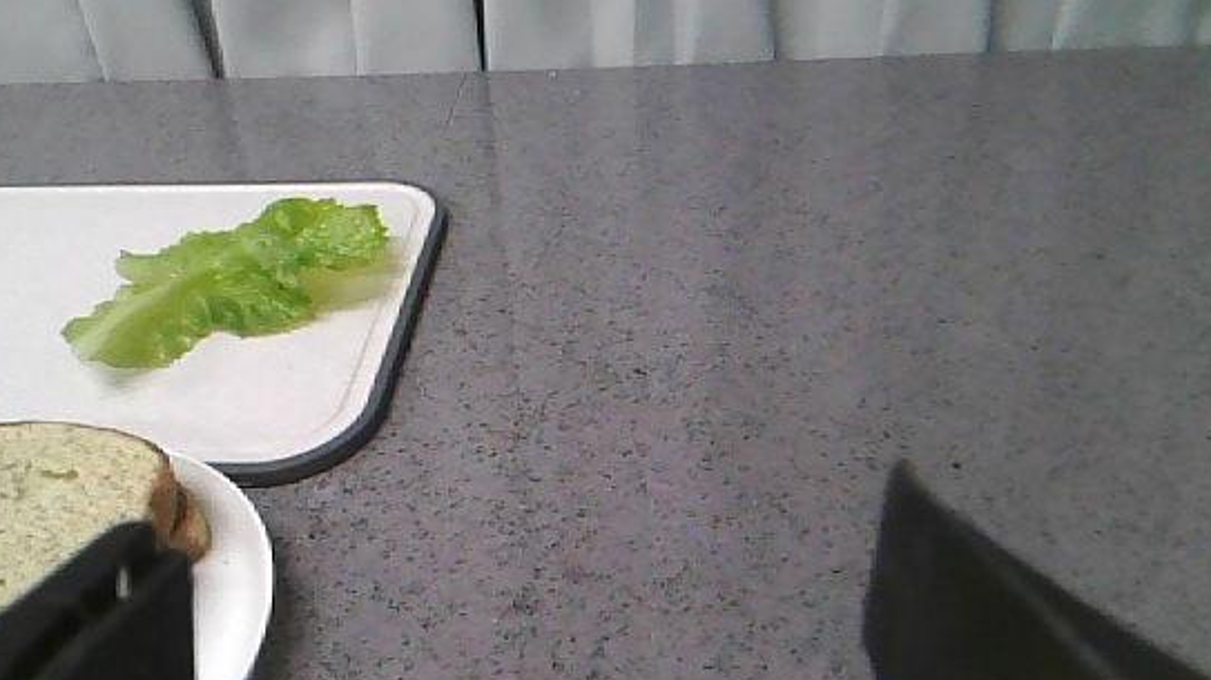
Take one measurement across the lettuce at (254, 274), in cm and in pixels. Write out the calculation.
Physical size ~ 15.1 cm
Edges: (66, 337), (386, 231)
Size in pixels = sqrt((386 - 66)**2 + (337 - 231)**2) = 337 px
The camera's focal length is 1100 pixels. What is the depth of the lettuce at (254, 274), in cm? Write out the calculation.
Distance from the camera = focal length * physical size / size in pixels = 1100 * 15.1 / 337 = 49.3 cm
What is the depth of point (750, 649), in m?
0.338
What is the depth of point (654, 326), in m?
0.491
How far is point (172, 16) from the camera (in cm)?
78.0
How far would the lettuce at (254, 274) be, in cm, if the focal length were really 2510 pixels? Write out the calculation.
Distance from the camera = focal length * physical size / size in pixels = 2510 * 15.1 / 337 = 112.5 cm
